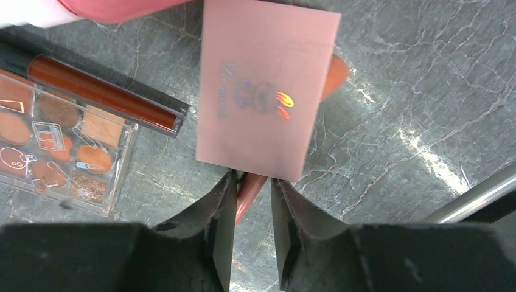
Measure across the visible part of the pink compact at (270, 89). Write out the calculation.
Real size ≈ 5.2 cm
Edge pixels: (201, 78), (320, 98)
Size in pixels = √((320 − 201)² + (98 − 78)²) = 121 px
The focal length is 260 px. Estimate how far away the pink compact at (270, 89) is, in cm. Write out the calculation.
Depth = focal length × real size ÷ size in pixels = 260 × 5.2 ÷ 121 = 11.2 cm
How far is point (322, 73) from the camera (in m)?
0.107
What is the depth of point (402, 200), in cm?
16.2
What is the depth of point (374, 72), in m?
0.124
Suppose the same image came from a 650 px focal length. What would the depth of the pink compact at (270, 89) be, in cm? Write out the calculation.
Depth = focal length × real size ÷ size in pixels = 650 × 5.2 ÷ 121 = 27.9 cm
